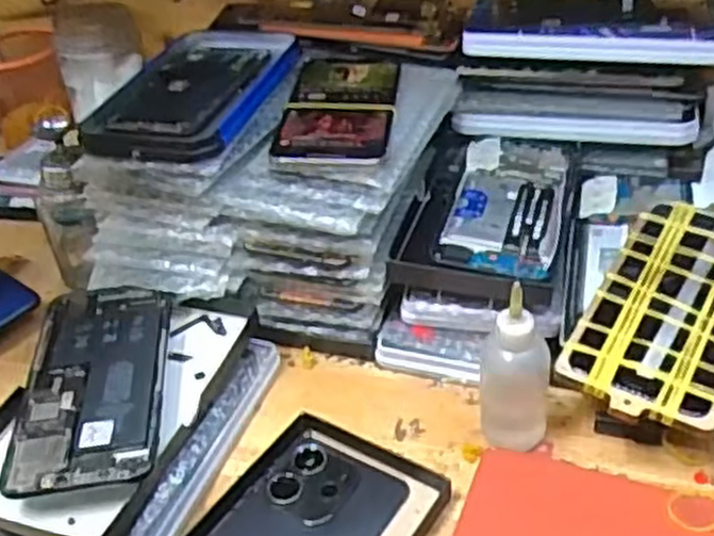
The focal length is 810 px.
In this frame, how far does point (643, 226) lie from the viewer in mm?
506

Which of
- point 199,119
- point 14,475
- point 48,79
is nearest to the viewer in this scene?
point 14,475

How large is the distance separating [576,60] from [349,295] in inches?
8.69

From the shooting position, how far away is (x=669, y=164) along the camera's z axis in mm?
590

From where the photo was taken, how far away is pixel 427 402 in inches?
19.02

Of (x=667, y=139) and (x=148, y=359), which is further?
(x=667, y=139)

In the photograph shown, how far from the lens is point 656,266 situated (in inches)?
18.82

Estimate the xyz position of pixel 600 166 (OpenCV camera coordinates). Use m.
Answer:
(0.177, -0.073, 0.590)

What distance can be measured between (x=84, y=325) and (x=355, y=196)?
17.8 centimetres

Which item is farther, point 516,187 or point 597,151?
point 597,151

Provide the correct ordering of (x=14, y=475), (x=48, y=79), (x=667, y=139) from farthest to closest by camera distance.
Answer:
(x=48, y=79)
(x=667, y=139)
(x=14, y=475)

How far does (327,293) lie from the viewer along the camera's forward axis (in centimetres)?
49.8

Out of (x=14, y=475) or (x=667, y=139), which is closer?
(x=14, y=475)

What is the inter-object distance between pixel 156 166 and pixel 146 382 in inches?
4.89

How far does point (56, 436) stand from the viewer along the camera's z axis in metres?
0.411

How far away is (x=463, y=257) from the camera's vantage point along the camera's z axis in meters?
0.489

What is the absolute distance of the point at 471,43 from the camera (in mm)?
546

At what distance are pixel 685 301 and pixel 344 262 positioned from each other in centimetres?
19.6

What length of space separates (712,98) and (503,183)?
0.180 metres

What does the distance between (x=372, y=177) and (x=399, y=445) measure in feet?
0.502

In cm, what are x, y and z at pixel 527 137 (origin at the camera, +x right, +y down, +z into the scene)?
(12.3, -9.4, 58.9)

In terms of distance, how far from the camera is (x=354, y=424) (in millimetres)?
471

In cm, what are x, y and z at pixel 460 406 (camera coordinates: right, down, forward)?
(6.1, 8.2, 47.8)
